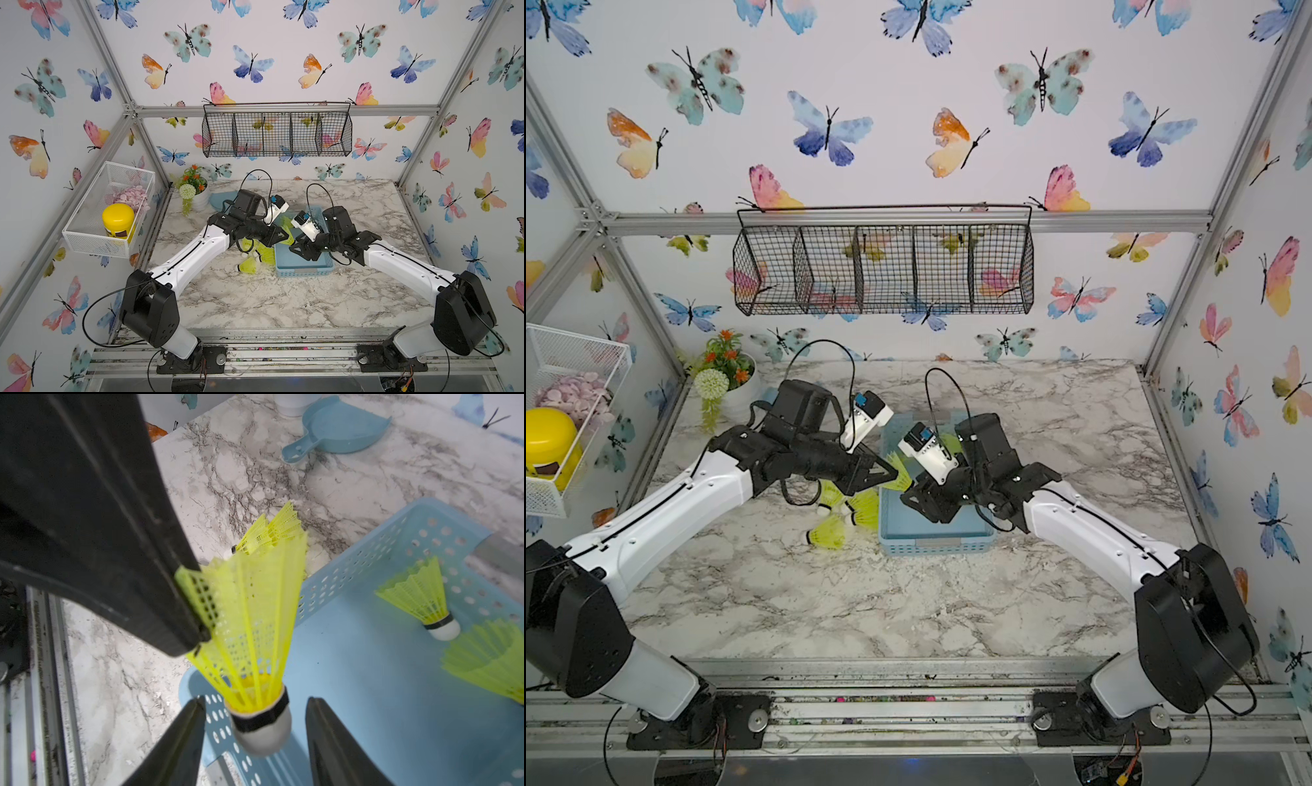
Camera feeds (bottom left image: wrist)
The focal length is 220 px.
What's the range from the camera to the storage box at <359, 570>, in meters?

Looks like 0.262 m.

camera to the spot at pixel <399, 737> distance pls
Answer in meters.

Its depth is about 0.218 m.

Depth order question: does the spot at pixel <431, 527> come after the spot at pixel <359, 460> going away from the camera? Write 1 for yes and 0 for no.

0

The storage box at <359, 570> to the spot at pixel <215, 533>, how far, in meters?

About 0.218 m.

Which is further off, the spot at pixel <215, 533> or the spot at pixel <338, 683>?

The spot at pixel <215, 533> is further.

Not the pixel distance, the real one: how far is the spot at pixel <338, 683> from the spot at pixel <359, 460>, in meters?

Somewhere around 0.332 m.

